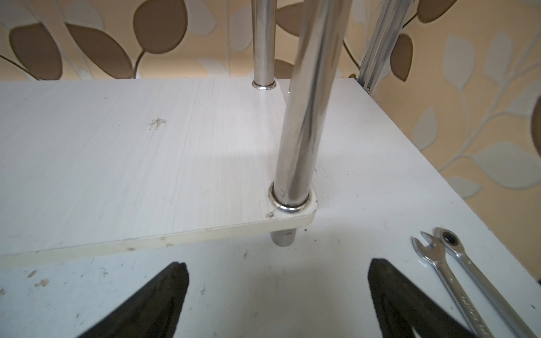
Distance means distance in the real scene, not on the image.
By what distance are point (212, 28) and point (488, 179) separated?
469 millimetres

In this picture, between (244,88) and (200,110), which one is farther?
(244,88)

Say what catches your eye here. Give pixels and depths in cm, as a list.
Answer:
- shelf leg [301, 131]: 8.8 cm

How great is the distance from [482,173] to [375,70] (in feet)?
0.879

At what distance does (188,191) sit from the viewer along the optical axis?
13.8 centimetres

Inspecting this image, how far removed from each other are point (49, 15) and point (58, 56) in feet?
0.188

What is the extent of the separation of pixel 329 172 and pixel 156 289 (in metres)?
0.216

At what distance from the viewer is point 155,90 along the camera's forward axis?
225mm

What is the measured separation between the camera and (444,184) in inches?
10.04

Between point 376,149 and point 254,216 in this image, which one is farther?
point 376,149

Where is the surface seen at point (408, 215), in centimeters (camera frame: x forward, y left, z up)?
(21.6, -15.4, -5.4)

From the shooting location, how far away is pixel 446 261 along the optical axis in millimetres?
181

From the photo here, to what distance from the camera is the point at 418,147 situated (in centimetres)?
32.6

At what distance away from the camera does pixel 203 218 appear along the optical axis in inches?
4.92

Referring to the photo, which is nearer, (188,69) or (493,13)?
(493,13)

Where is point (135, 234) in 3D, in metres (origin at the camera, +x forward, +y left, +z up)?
(0.115, 0.084, -0.039)

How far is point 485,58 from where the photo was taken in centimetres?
23.5

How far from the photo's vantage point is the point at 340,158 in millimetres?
269
